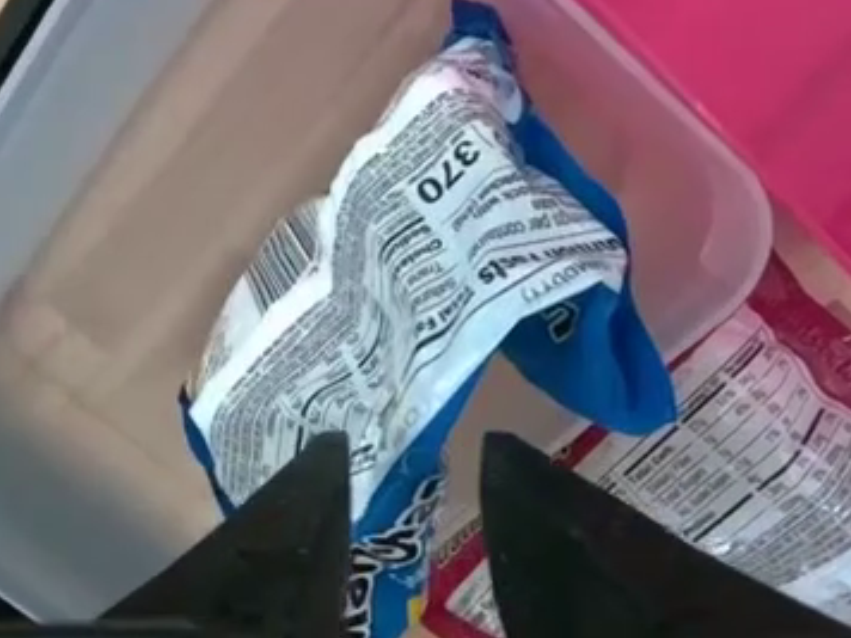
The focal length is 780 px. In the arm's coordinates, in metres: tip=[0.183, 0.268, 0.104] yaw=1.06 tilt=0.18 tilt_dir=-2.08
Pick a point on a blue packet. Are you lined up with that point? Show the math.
Blue packet: at (409, 273)
Going straight down, the gripper lands at: (425, 425)
Gap right in the image ≈ -0.005 m
Gap up in the image ≈ 0.020 m
Image right, in the arm's axes = (cos(yaw), sin(yaw)) = (cos(1.06), sin(1.06)) = (0.489, 0.872)
Image up, in the arm's axes = (-sin(yaw), cos(yaw)) = (-0.872, 0.489)
Move = gap right × image right + gap up × image up = -0.005 × (0.489, 0.872) + 0.020 × (-0.872, 0.489) = (-0.020, 0.005) m
New position = tip + move = (0.183, 0.268) + (-0.020, 0.005) = (0.163, 0.273) m
Length of the move = √((-0.020)² + 0.005²) = 0.021 m
Lined up (within 0.02 m)? 0.021 ≥ 0.02, so no
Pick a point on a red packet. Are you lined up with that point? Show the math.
Red packet: at (794, 488)
Going straight down, the gripper lands at: (425, 425)
Gap right in the image ≈ 0.080 m
Gap up in the image ≈ -0.038 m
Image right, in the arm's axes = (cos(yaw), sin(yaw)) = (cos(1.06), sin(1.06)) = (0.489, 0.872)
Image up, in the arm's axes = (-sin(yaw), cos(yaw)) = (-0.872, 0.489)
Move = gap right × image right + gap up × image up = 0.080 × (0.489, 0.872) + (-0.038) × (-0.872, 0.489) = (0.072, 0.051) m
New position = tip + move = (0.183, 0.268) + (0.072, 0.051) = (0.255, 0.319) m
Length of the move = √(0.072² + 0.051²) = 0.088 m
Lined up (within 0.02 m)? 0.088 ≥ 0.02, so no
